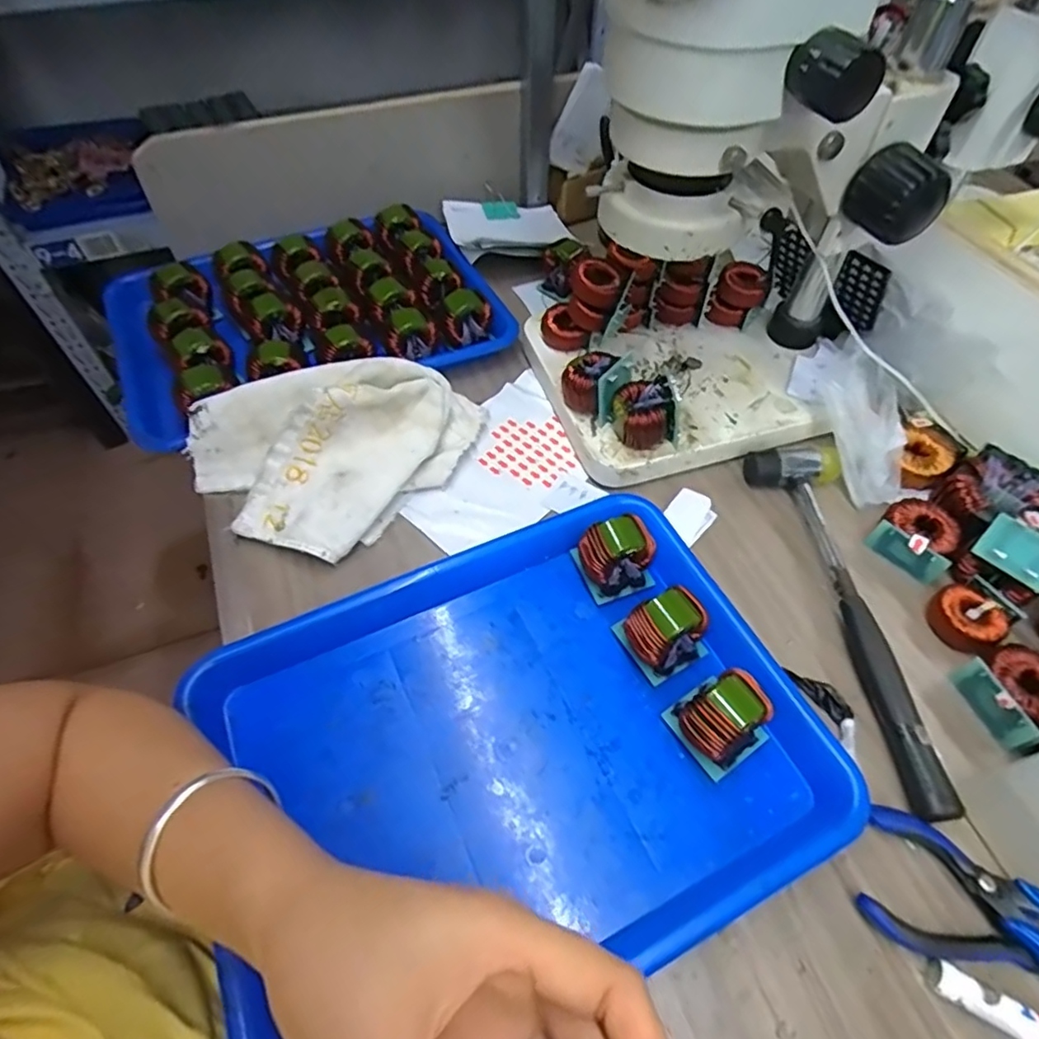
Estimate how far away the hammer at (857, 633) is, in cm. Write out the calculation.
Edges: (772, 449), (959, 817)
Physical size across the view ≈ 27.9 cm
Apparent size = √((959 − 772)² + (817 − 449)²) = 413 px
Focal length ≈ 610 px
Depth = focal length × physical size ÷ apparent size = 610 × 27.9 ÷ 413 = 41.2 cm
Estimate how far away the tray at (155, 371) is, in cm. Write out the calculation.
Edges: (119, 387), (487, 282)
Physical size across the view ≈ 34.6 cm
Apparent size = √((487 − 119)² + (387 − 282)²) = 383 px
Depth = focal length × physical size ÷ apparent size = 610 × 34.6 ÷ 383 = 55.1 cm
